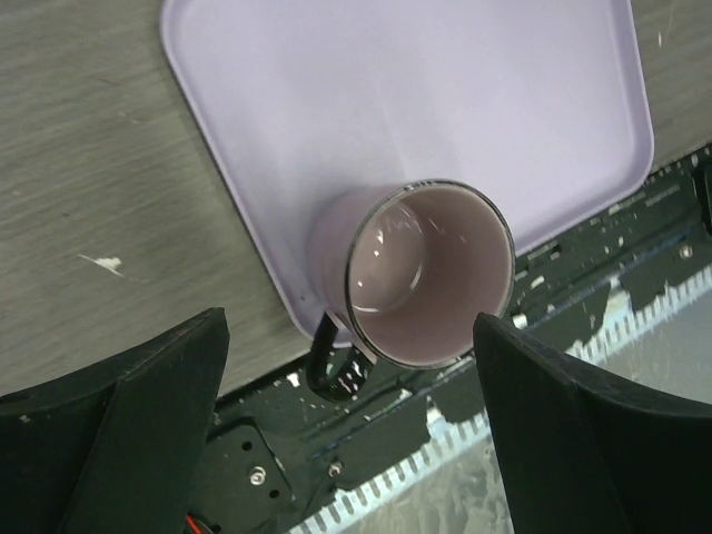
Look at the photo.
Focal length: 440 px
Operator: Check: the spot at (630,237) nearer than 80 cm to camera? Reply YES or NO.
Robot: YES
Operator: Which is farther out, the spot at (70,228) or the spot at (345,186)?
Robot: the spot at (345,186)
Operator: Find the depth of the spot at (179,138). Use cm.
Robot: 23.4 cm
